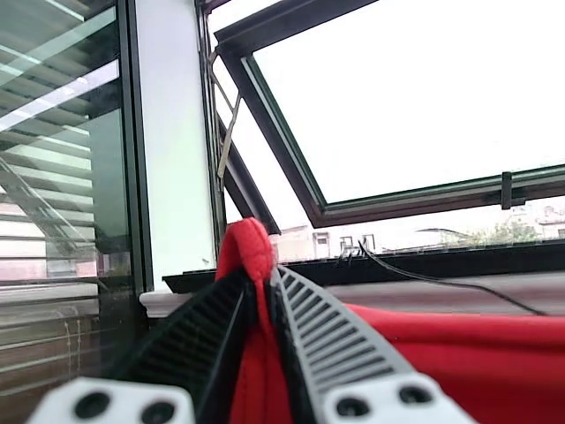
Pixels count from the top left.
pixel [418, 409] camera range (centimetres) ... 7
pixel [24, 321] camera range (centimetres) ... 46
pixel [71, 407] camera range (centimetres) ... 7
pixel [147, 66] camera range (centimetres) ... 64
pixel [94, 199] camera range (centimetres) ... 57
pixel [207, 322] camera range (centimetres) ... 10
